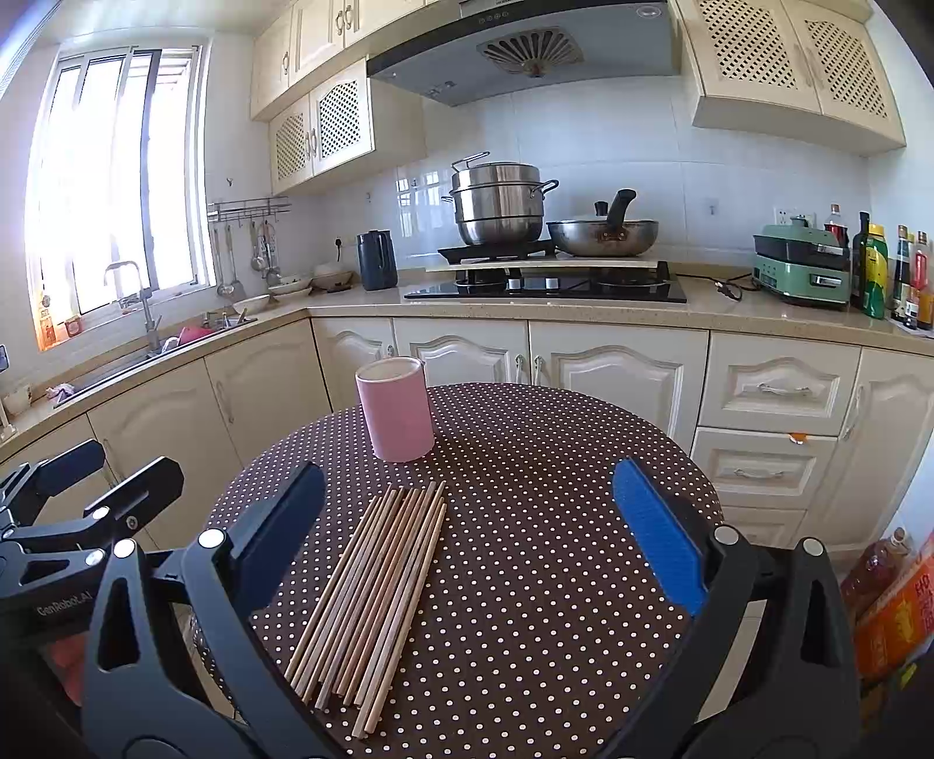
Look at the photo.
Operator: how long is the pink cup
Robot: 5.3 inches
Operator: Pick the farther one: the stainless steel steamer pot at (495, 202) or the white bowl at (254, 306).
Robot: The white bowl
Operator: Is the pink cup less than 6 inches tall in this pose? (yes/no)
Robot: Yes
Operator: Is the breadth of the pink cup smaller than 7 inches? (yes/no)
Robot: Yes
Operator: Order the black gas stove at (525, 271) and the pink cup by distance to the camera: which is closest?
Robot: The pink cup
